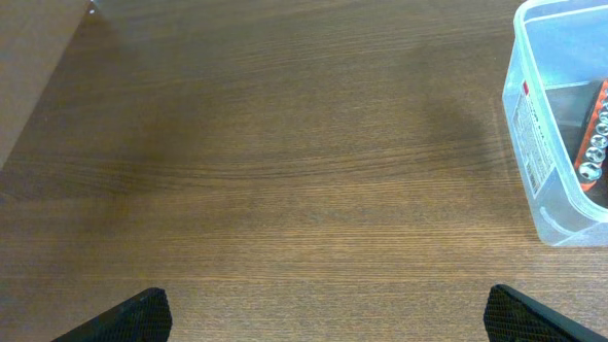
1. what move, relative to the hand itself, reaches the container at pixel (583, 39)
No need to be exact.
Right by 21 centimeters, then up by 6 centimeters, then forward by 24 centimeters
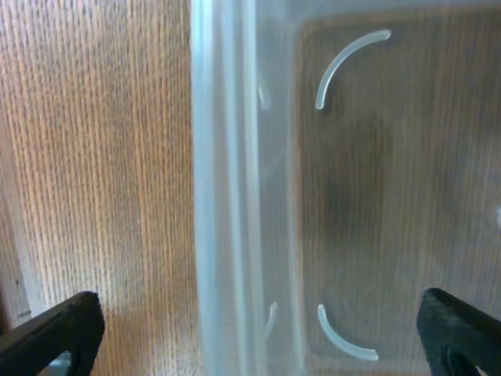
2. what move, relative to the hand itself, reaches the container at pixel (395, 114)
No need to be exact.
Right by 5 centimeters, then up by 4 centimeters, then forward by 7 centimeters
